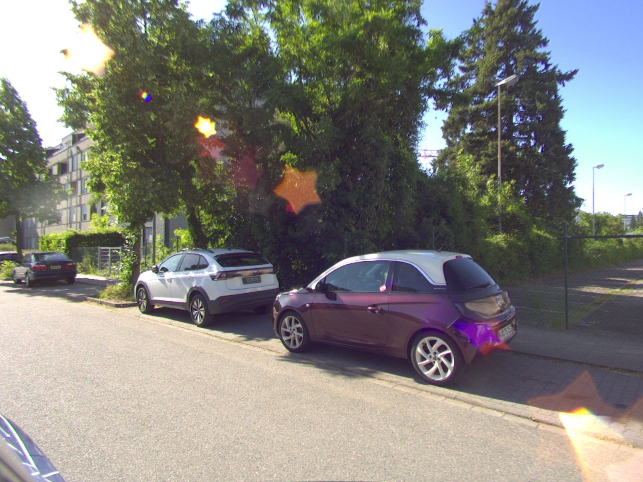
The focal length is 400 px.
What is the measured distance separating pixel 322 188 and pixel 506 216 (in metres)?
14.9

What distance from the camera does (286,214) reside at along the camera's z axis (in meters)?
12.0

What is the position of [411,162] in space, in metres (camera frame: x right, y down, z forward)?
(2.94, -2.48, 12.91)

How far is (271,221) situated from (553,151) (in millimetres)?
23560

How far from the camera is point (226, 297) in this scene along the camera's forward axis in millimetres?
7711

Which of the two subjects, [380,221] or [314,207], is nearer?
[314,207]

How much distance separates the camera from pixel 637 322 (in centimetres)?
874

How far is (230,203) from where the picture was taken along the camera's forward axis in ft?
53.5

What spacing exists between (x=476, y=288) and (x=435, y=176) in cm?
1242

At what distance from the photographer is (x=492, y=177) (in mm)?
27198

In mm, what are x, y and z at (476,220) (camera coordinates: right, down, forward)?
(6091, -775, 15589)

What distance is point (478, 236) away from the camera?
15528 mm

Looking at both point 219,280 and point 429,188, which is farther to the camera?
point 429,188

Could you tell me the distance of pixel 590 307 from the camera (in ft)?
37.1

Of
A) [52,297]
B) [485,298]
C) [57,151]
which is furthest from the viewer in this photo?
[57,151]

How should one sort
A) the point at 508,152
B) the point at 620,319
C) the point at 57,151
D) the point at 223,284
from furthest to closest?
the point at 57,151, the point at 508,152, the point at 620,319, the point at 223,284

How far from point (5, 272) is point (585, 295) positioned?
27.5 metres

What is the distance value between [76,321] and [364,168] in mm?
7945

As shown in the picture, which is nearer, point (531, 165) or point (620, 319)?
point (620, 319)

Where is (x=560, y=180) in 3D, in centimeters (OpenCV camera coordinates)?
(1685, -414, 2758)

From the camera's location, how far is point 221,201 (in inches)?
648

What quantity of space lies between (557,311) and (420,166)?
7.18 m

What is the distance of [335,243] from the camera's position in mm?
11380
